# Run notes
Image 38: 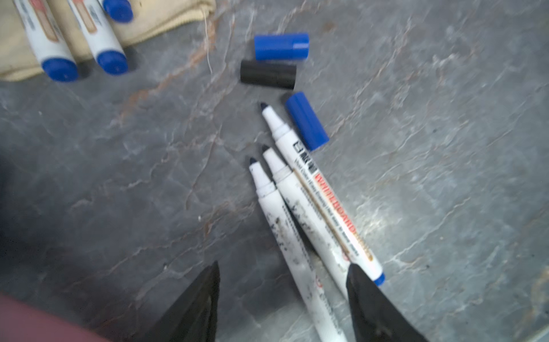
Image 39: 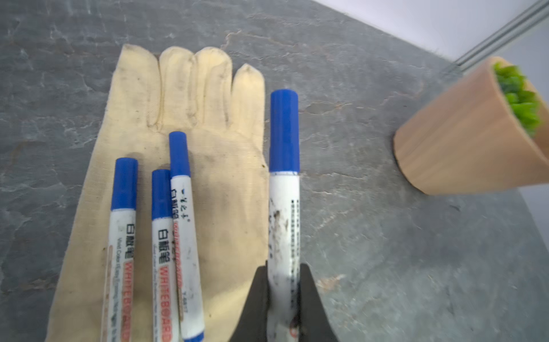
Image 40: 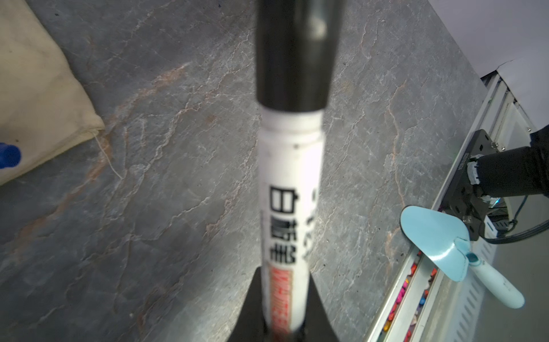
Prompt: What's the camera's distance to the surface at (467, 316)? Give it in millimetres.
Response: Around 244 mm.

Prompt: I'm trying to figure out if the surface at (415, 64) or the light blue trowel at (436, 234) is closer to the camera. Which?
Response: I'd say the light blue trowel at (436, 234).

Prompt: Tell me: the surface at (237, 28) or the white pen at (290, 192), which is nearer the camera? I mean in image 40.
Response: It's the white pen at (290, 192).

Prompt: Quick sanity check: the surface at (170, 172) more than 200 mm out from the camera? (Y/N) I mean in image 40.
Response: N

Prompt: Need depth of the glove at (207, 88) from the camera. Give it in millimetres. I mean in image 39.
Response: The glove at (207, 88) sits about 189 mm away.

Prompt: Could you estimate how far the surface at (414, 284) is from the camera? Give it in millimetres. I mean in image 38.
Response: The camera is 130 mm from the surface at (414, 284).

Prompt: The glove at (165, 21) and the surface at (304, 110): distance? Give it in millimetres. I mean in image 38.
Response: The distance is about 97 mm.

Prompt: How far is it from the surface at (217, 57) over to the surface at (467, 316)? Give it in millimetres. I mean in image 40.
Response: Roughly 414 mm.

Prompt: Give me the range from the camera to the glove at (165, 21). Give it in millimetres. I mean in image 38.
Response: About 116 mm from the camera.

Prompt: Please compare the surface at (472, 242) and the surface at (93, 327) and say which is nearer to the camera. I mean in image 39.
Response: The closer one is the surface at (93, 327).

